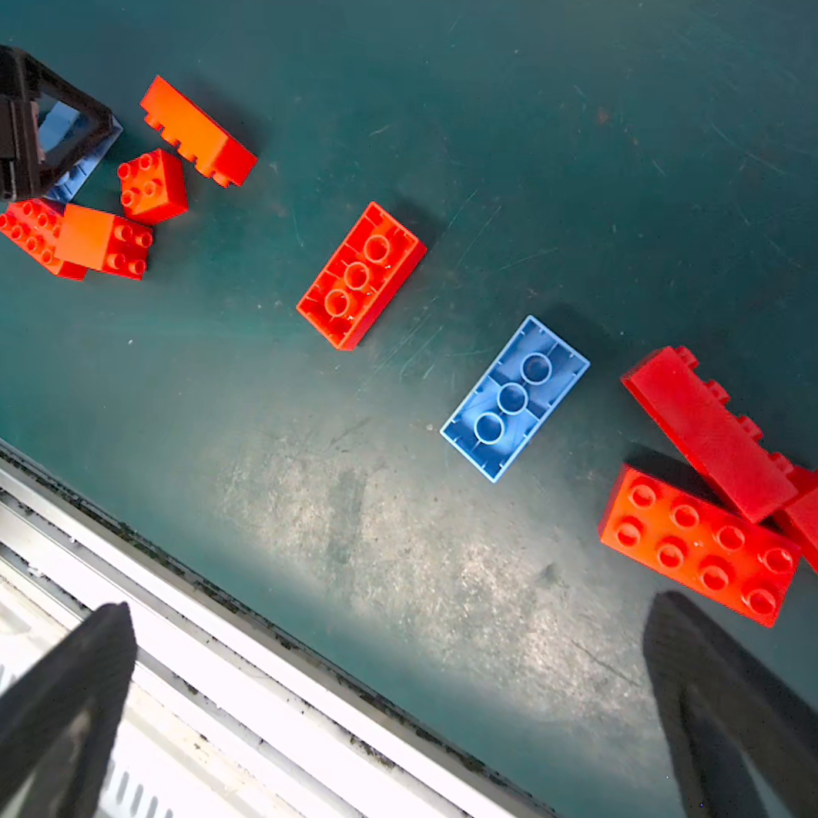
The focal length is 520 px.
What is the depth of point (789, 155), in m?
0.222
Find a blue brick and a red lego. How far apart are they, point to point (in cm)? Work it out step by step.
Blue brick: pixel (524, 385), depth ≈ 23.7 cm
Red lego: pixel (364, 273), depth ≈ 26.6 cm
Difference in the image plane ≈ 8.9 cm
Depth difference = 26.6 - 23.7 = 2.9 cm
Total distance = √(difference in the image plane² + depth difference²) = √(8.9² + 2.9²) = 9.4 cm
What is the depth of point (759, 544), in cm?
19.7
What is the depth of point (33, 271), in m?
0.353
